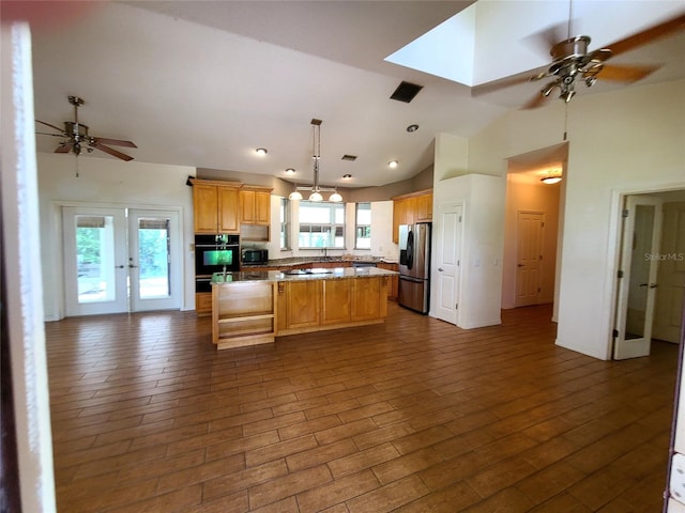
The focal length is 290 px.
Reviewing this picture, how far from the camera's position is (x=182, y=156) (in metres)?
5.29

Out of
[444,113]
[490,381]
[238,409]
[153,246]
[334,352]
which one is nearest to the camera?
[238,409]

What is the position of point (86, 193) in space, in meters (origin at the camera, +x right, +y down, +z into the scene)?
(-4.46, -1.09, 5.08)

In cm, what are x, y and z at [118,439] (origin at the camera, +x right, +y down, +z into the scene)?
(-168, 138, 219)

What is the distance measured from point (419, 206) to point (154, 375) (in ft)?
17.5

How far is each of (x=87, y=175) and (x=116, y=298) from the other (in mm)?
2223

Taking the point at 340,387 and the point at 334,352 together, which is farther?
the point at 334,352

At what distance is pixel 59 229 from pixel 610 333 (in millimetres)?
8417

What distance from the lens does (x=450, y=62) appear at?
11.7 ft

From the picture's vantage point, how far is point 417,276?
562 centimetres

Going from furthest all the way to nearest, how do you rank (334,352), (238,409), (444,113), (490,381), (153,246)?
1. (153,246)
2. (444,113)
3. (334,352)
4. (490,381)
5. (238,409)

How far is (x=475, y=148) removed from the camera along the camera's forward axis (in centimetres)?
522

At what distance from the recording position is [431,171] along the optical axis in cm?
630

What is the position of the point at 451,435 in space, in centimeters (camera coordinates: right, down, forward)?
(84, 139, 226)

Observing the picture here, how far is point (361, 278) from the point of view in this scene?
468 cm

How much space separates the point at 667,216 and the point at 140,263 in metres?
8.34

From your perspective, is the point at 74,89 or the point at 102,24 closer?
the point at 102,24

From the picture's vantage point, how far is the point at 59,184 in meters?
4.93

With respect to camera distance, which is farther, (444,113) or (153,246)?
(153,246)

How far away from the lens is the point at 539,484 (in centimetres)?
185

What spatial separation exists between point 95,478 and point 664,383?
16.7 feet

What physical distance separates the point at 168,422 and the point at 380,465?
1720 mm

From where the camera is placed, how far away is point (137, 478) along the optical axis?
1.86m
